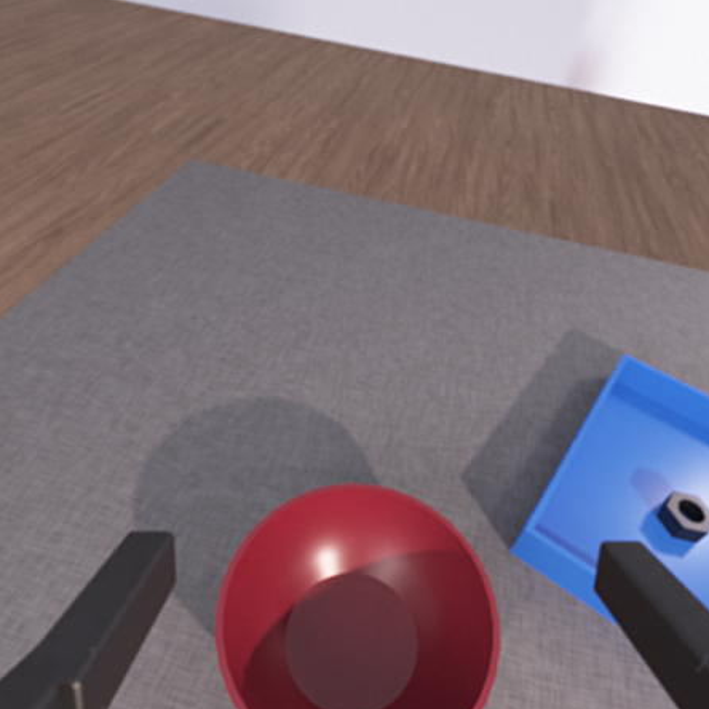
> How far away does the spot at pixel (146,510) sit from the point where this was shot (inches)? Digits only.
11.4
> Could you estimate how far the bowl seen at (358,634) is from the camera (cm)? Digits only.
24.9
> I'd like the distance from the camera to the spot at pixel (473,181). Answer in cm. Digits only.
257.1
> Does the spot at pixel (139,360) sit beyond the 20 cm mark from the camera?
yes
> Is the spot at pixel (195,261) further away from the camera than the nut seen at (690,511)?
yes
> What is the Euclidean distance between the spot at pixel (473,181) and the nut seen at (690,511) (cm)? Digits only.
248.2
